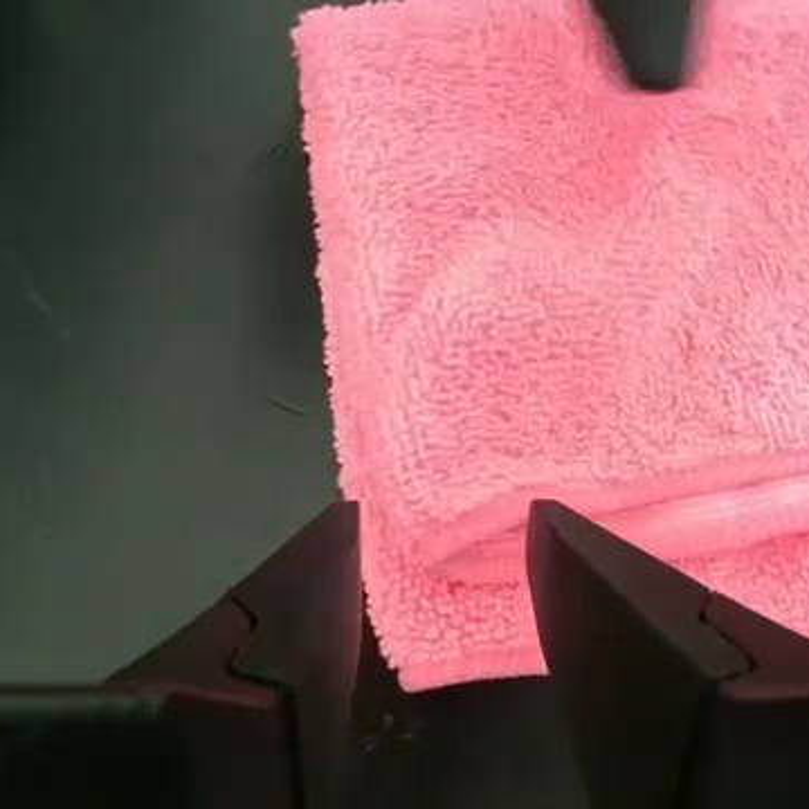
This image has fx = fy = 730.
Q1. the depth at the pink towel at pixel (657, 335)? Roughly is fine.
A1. approx. 15 cm

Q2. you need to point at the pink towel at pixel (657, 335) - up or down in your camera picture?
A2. up

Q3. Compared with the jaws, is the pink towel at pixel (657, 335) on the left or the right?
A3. right

